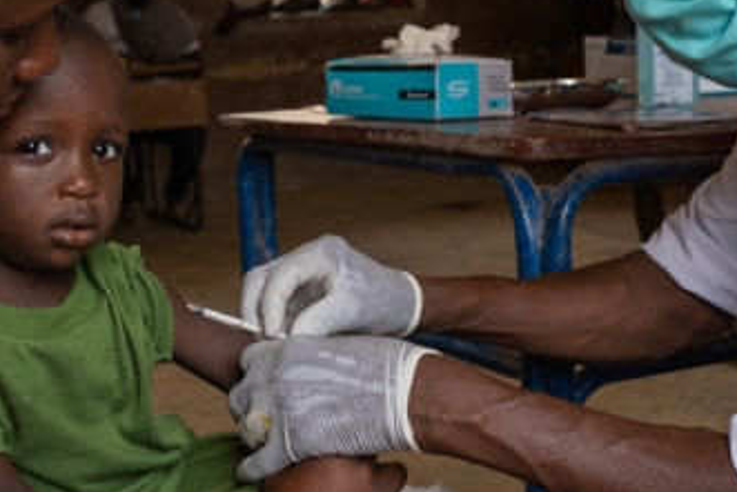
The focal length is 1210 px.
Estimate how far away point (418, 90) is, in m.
2.188
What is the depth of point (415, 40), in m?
2.477
